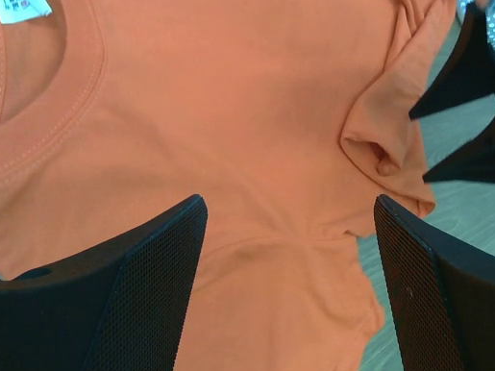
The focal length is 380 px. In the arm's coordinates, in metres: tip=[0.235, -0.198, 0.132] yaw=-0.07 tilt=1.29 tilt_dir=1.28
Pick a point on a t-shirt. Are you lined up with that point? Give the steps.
T-shirt: pixel (237, 63)
Spot straight below the gripper: (180, 231)
Error right in the image ≈ 0.031 m
Error up in the image ≈ 0.134 m
Image right, in the arm's axes = (cos(yaw), sin(yaw)) = (cos(-0.07), sin(-0.07)) = (0.998, -0.070)
Image up, in the arm's axes = (-sin(yaw), cos(yaw)) = (0.070, 0.998)
Move = error right × image right + error up × image up = 0.031 × (0.998, -0.070) + 0.134 × (0.070, 0.998) = (0.040, 0.132) m
Target = tip + move = (0.235, -0.198) + (0.040, 0.132) = (0.275, -0.066) m
Length of the move = √(0.040² + 0.132²) = 0.138 m
Lined up (within 0.02 m)? 0.138 ≥ 0.02, so no
